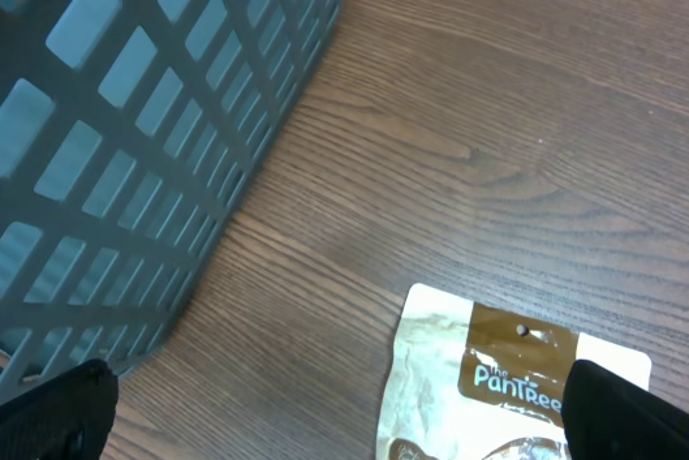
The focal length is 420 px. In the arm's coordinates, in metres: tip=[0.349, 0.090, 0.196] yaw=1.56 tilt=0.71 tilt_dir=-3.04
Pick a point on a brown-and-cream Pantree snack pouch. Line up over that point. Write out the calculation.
Brown-and-cream Pantree snack pouch: pixel (482, 362)
Going straight down, the gripper lands at: (359, 358)
Offset right in the image ≈ 0.077 m
Offset up in the image ≈ -0.001 m
Image right, in the arm's axes = (cos(yaw), sin(yaw)) = (cos(1.56), sin(1.56)) = (0.011, 1.000)
Image up, in the arm's axes = (-sin(yaw), cos(yaw)) = (-1.000, 0.011)
Move = offset right * image right + offset up * image up = 0.077 * (0.011, 1.000) + (-0.001) * (-1.000, 0.011) = (0.002, 0.077) m
Goal = tip + move = (0.349, 0.090) + (0.002, 0.077) = (0.351, 0.167) m
Length of the move = sqrt(0.002^2 + 0.077^2) = 0.077 m
Lined up before moving (within 0.02 m)? 0.077 >= 0.02, so no
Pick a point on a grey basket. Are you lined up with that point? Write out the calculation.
Grey basket: pixel (103, 106)
Going straight down, the gripper lands at: (359, 358)
Offset right in the image ≈ -0.077 m
Offset up in the image ≈ 0.085 m
Image right, in the arm's axes = (cos(yaw), sin(yaw)) = (cos(1.56), sin(1.56)) = (0.011, 1.000)
Image up, in the arm's axes = (-sin(yaw), cos(yaw)) = (-1.000, 0.011)
Move = offset right * image right + offset up * image up = -0.077 * (0.011, 1.000) + 0.085 * (-1.000, 0.011) = (-0.086, -0.076) m
Goal = tip + move = (0.349, 0.090) + (-0.086, -0.076) = (0.263, 0.014) m
Length of the move = sqrt((-0.086)^2 + (-0.076)^2) = 0.115 m
Lined up (within 0.02 m)? 0.115 >= 0.02, so no
